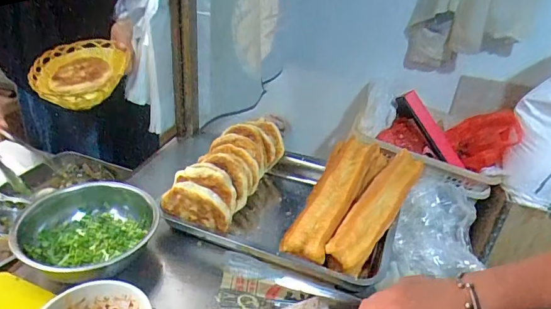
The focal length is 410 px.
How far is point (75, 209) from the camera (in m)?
0.570
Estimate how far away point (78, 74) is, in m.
0.760
